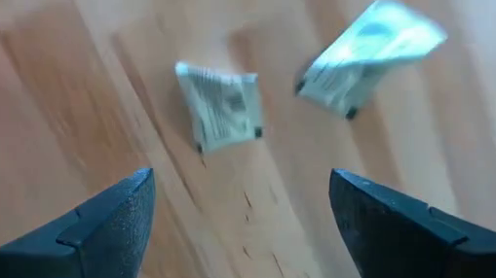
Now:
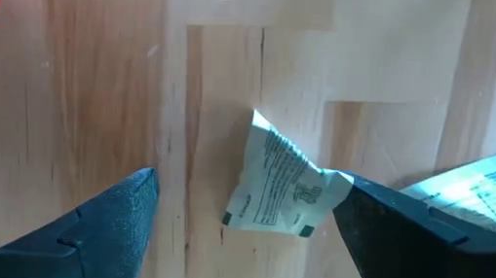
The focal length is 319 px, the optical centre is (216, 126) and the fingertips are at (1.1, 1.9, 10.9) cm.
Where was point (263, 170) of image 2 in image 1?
[200, 99]
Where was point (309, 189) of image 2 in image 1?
[234, 97]
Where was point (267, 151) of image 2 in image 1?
[195, 87]
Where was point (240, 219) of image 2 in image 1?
[206, 142]
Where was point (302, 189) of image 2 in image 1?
[230, 100]
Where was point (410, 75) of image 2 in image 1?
out of view
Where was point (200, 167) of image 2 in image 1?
[162, 120]
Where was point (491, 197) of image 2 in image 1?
[363, 48]
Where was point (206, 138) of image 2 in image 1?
[155, 99]
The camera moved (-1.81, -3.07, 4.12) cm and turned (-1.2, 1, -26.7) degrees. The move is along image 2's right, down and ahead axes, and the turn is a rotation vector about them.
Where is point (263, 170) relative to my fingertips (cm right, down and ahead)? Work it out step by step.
Match in image 1: (200, 99)
Lens distortion: small
Without the rotation = (200, 99) rotated by (1.2, -1, 26.7) degrees = (210, 87)
Disparity in y = 87 - 170 = -83 px
Pixels from centre = 87 - 126 = -39 px
Depth = (focal length · move down - pixels from centre · move ahead) / disparity = (319 · (-3.07) - (-39) · 4.12) / (-83) = (-979.33 - (-160.68)) / (-83) = -818.65 / (-83) = 9.9 cm
Right of the camera = (x - centre x) · depth / focal length = (263 - 216) · 9.9 / 319 = 1.5 cm
Down from the camera = (y - centre y) · depth / focal length = (170 - 126) · 9.9 / 319 = 1.4 cm
From the fingertips = (right, down, depth) - fingertips = (1.5, 1.4, 9.9) - (1.1, 1.9, 10.9) = (0.4, -0.5, -1.0) cm
If I closed now, would that point be between the fingertips? yes
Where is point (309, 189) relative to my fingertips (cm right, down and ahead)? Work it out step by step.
Match in image 1: (234, 97)
Lens distortion: small
Without the rotation = (234, 97) rotated by (1.2, -1, 26.7) degrees = (241, 100)
Disparity in y = 100 - 189 = -89 px
Pixels from centre = 100 - 126 = -26 px
Depth = (focal length · move down - pixels from centre · move ahead) / disparity = (319 · (-3.07) - (-26) · 4.12) / (-89) = (-979.33 - (-107.12)) / (-89) = -872.21 / (-89) = 9.8 cm
Right of the camera = (x - centre x) · depth / focal length = (309 - 216) · 9.8 / 319 = 2.9 cm
Down from the camera = (y - centre y) · depth / focal length = (189 - 126) · 9.8 / 319 = 1.9 cm
From the fingertips = (right, down, depth) - fingertips = (2.9, 1.9, 9.8) - (1.1, 1.9, 10.9) = (1.8, 0.0, -1.1) cm
If I closed now, would that point be between the fingertips? yes
